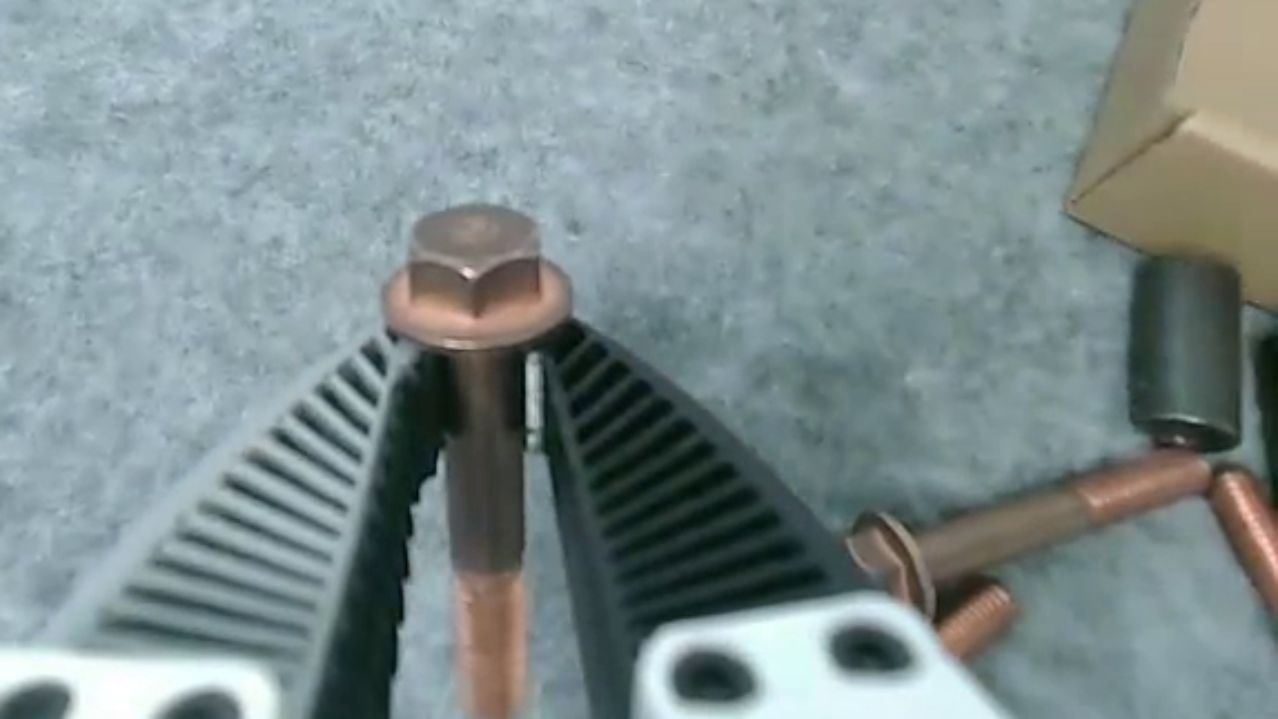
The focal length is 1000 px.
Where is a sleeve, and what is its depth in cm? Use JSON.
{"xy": [1187, 350], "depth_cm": 18.4}
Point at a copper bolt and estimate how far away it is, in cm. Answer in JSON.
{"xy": [486, 479], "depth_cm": 12.6}
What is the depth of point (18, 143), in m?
0.20
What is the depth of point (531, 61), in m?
0.22
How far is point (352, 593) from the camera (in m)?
0.09
